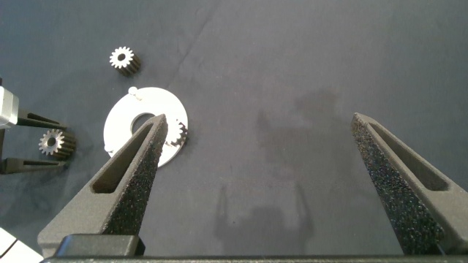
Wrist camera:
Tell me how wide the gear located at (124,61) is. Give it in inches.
My estimate is 1.9in.
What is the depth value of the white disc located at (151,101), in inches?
Roughly 15.5in from the viewpoint.
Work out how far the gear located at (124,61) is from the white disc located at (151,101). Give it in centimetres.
About 8.6cm, straight-line.
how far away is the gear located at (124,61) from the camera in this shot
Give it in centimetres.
I'd estimate 40.4cm.
